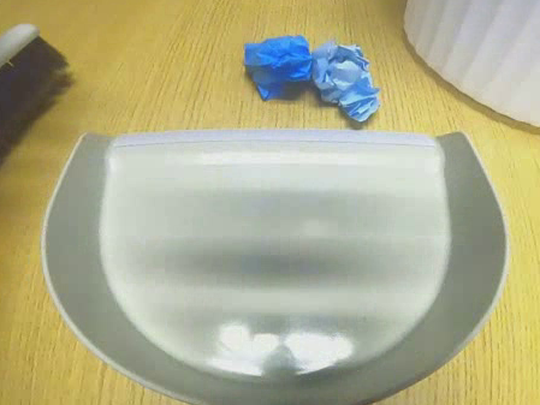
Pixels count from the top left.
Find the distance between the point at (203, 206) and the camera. ~17.3 cm
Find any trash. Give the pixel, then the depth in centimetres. (313, 73), 19.7 cm
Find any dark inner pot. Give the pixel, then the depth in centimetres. No dark inner pot in view
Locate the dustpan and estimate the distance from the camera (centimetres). (274, 256), 16.1 cm
